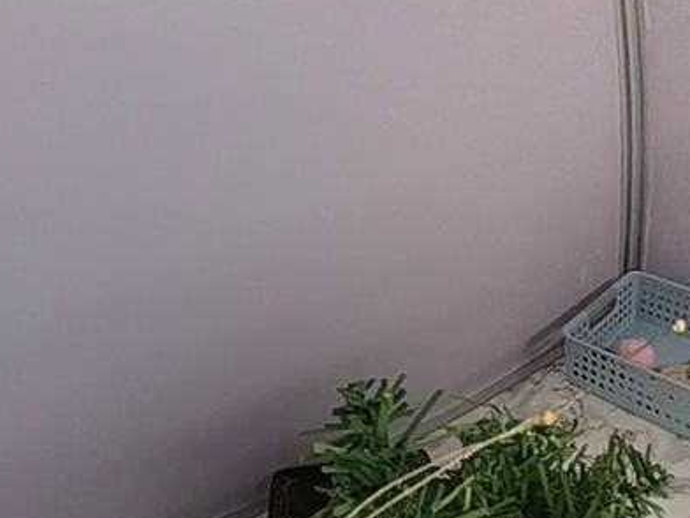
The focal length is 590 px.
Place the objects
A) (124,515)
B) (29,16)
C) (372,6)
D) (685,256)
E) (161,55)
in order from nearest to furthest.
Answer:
(29,16) → (161,55) → (372,6) → (124,515) → (685,256)

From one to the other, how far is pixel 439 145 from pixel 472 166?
59 millimetres

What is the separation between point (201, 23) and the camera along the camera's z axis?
0.496 m

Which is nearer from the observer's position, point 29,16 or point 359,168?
point 29,16

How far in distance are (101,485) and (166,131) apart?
39.5 centimetres

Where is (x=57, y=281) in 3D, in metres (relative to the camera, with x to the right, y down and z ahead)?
(-0.266, 0.021, 0.505)

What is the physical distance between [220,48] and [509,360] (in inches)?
23.11

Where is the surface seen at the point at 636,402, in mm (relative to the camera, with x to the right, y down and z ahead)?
(380, 184, 695)

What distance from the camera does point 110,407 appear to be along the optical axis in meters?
0.569

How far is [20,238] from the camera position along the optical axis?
1.564 feet

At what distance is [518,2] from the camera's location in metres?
0.652

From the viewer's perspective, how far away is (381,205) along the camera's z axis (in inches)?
25.43

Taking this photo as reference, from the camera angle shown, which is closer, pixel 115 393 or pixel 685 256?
pixel 115 393

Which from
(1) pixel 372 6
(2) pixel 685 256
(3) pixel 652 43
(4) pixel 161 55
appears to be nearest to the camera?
(4) pixel 161 55

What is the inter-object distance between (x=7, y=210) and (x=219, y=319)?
0.238 meters

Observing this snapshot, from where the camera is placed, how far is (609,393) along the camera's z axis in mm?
730

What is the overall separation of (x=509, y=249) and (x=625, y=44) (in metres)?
0.346

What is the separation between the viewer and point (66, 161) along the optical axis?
477 millimetres

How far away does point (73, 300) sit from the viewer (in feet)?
1.699

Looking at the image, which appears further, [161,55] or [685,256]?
[685,256]

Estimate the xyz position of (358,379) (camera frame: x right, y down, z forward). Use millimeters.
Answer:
(17, 145, 709)

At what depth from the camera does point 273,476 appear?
687 mm

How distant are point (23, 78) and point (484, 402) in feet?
2.227
